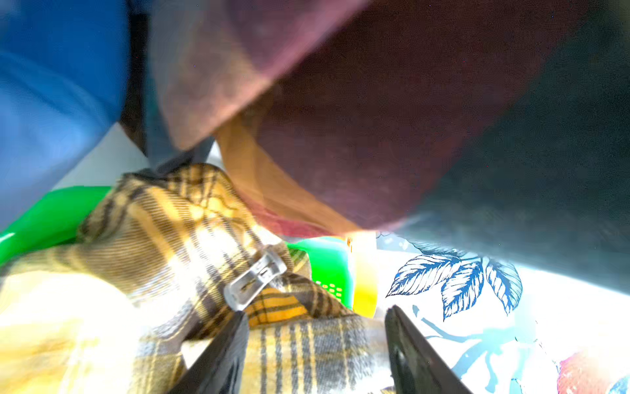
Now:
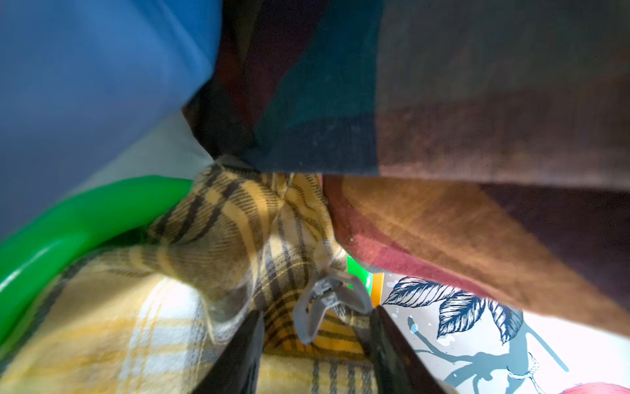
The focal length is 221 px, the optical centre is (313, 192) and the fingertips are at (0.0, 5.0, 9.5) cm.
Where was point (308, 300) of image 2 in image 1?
[246, 280]
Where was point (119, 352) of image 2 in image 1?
[69, 343]
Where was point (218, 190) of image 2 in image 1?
[125, 194]
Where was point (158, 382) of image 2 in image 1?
[106, 367]
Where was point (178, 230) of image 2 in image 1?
[98, 230]
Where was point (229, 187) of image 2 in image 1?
[135, 192]
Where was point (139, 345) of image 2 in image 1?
[88, 337]
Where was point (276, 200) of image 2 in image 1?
[186, 204]
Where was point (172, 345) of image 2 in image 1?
[120, 337]
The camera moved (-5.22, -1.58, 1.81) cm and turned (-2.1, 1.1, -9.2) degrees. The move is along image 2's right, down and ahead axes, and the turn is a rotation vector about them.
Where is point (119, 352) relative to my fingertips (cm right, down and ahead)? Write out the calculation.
Match in image 1: (69, 343)
Lens distortion: small
With the camera's turn undone = (69, 343) rotated by (2.1, -1.1, 9.2) degrees = (44, 294)
Shift in x = 44 - 119 = -75 px
Pixels from centre = 44 - 313 = -269 px
Depth = (focal length × move right - pixels from centre × move ahead) / shift = (221 × (-5.22) - (-269) × 1.81) / (-75) = (-1153.62 - (-486.89)) / (-75) = -666.73 / (-75) = 8.9 cm
Right of the camera ≈ -7.9 cm
Down from the camera ≈ 6.0 cm
Offset = (right, down, depth) - fingertips = (-7.9, 6.0, 8.9) - (0.0, 5.0, 9.5) = (-7.9, 1.0, -0.6) cm
Is that point where the fingertips would close? no
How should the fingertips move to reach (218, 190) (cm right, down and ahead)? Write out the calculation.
Match in image 1: (125, 194)
Lens distortion: small
With the camera's turn undone = (125, 194) rotated by (2.1, -1.1, 9.2) degrees = (120, 155)
Shift in x = 120 - 218 = -98 px
Pixels from centre = 120 - 313 = -193 px
Depth = (focal length × move right - pixels from centre × move ahead) / shift = (221 × (-5.22) - (-193) × 1.81) / (-98) = (-1153.62 - (-349.33)) / (-98) = -804.29 / (-98) = 8.2 cm
Right of the camera = (x - centre x) × depth / focal length = (218 - 313) × 8.2 / 221 = -3.5 cm
Down from the camera = (y - centre y) × depth / focal length = (190 - 192) × 8.2 / 221 = -0.1 cm
Offset = (right, down, depth) - fingertips = (-3.5, -0.1, 8.2) - (0.0, 5.0, 9.5) = (-3.5, -5.1, -1.3) cm
Is that point where the fingertips would close? no
